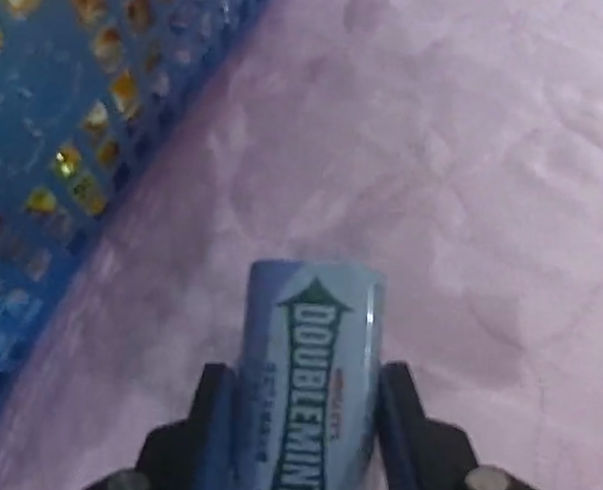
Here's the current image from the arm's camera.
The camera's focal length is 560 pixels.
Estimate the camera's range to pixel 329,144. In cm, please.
Approx. 16.8 cm
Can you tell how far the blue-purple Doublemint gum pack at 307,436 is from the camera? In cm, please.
Approx. 9.7 cm
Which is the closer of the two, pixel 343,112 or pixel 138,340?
Pixel 138,340
